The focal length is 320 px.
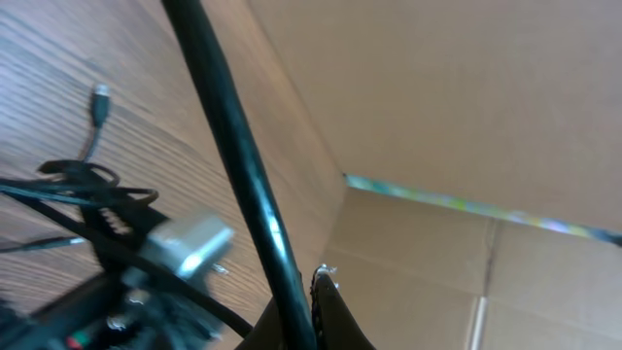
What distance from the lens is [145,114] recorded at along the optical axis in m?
0.401

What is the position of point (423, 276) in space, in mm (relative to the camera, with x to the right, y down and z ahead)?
(297, 270, 842)

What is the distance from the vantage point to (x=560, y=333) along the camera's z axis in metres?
0.687

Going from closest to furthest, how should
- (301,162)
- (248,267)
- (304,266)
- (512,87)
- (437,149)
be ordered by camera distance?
(512,87) < (248,267) < (437,149) < (301,162) < (304,266)

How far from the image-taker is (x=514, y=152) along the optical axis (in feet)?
2.010

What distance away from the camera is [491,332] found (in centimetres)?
73.0

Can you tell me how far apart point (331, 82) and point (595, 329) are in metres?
0.768

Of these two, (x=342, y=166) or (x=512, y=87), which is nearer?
(x=512, y=87)

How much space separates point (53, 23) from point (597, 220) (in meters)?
1.017

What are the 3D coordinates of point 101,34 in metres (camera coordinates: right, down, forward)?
(-0.230, -0.154, 0.341)

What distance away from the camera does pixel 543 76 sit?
45.0 cm

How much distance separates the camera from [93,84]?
343 millimetres

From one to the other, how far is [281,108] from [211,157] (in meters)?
0.205

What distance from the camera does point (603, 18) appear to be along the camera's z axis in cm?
36.2

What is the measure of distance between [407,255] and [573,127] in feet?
1.661

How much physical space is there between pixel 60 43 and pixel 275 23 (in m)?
0.328

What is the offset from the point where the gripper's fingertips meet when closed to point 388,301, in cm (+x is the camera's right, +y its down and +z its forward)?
(20.4, 30.4, 74.6)

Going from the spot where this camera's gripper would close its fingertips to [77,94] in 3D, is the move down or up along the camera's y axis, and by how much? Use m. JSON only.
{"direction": "up", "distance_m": 0.119}

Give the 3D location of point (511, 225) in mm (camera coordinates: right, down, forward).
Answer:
(528, 131, 829)

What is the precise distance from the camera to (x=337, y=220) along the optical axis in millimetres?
1012

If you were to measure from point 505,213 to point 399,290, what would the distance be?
34.5 cm

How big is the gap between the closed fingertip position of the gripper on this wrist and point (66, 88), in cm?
36.0

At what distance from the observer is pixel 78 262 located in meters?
0.361

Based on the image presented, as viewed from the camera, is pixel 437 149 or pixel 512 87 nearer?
pixel 512 87

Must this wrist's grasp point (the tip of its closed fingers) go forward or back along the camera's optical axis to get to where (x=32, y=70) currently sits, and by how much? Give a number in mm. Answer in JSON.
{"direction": "forward", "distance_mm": 201}

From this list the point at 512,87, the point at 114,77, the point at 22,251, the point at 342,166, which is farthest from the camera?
the point at 342,166

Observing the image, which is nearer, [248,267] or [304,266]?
[248,267]
